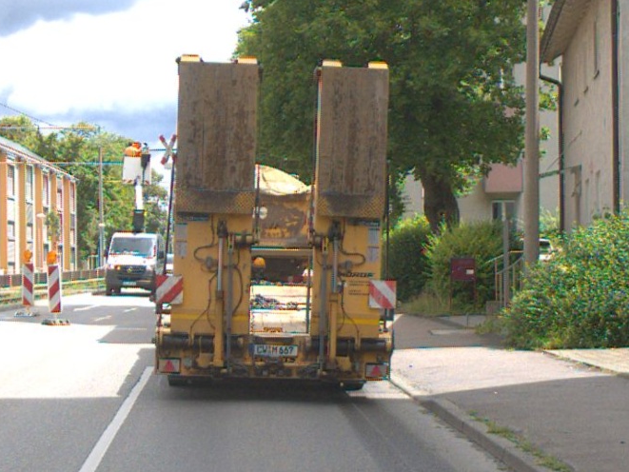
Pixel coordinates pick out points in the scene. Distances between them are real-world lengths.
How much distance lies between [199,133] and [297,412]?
289cm

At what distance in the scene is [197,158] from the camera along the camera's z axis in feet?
51.5

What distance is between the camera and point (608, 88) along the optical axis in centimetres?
2730

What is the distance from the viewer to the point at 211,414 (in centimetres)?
1497

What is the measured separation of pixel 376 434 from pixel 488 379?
5.30m

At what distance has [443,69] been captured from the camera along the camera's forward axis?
3676cm

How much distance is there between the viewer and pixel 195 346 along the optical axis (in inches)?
623

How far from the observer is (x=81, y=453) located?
39.6 ft

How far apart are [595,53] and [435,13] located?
7.13 metres

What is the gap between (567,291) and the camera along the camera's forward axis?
74.9 feet

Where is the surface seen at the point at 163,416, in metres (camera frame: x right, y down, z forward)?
(-1.48, 1.68, 14.97)

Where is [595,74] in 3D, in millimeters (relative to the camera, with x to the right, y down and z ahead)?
(5370, -2945, 29684)

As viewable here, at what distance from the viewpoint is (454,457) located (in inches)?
474

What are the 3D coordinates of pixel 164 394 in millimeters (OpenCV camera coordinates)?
(-1661, 1664, 16894)

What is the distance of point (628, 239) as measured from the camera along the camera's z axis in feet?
75.9

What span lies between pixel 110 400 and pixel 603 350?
7.93 metres

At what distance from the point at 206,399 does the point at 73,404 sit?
1.51 m
